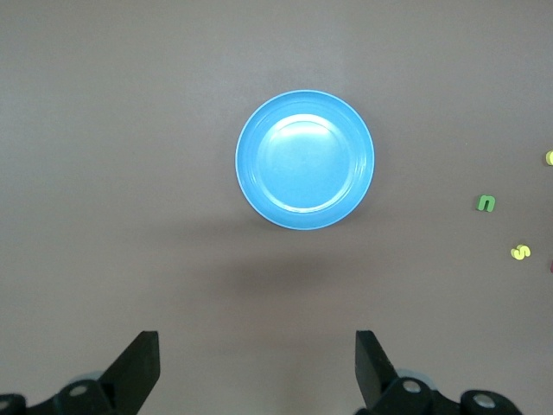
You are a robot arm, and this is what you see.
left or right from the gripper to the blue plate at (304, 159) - right
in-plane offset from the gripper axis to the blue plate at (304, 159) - right: 5 centimeters, then up: 11 centimeters
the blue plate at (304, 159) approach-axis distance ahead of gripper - 34 centimeters
